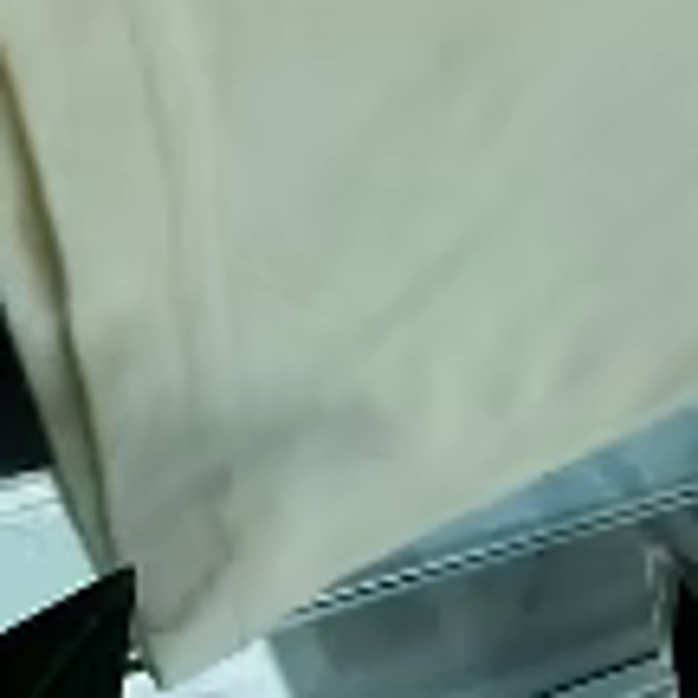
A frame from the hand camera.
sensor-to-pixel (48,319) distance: 0.18 m.
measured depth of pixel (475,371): 0.22 m.
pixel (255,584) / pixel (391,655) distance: 0.05 m.
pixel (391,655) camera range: 0.26 m.
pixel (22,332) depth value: 0.18 m.
